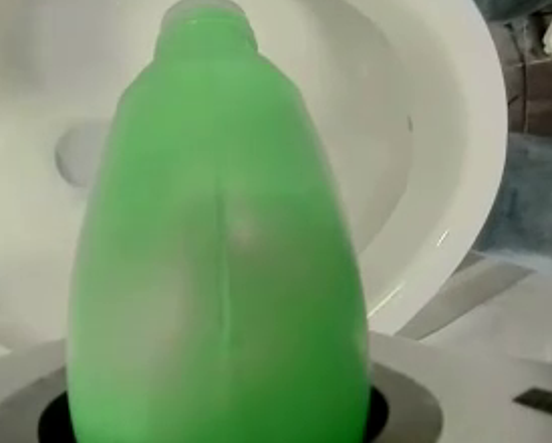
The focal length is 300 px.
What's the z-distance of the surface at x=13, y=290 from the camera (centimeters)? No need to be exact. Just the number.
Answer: 21
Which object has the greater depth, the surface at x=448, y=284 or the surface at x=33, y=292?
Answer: surface at x=448, y=284
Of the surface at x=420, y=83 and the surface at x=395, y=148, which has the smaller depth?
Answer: surface at x=420, y=83
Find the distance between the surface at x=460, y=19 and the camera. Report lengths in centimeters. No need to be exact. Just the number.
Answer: 15
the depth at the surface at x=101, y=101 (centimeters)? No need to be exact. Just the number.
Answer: 25
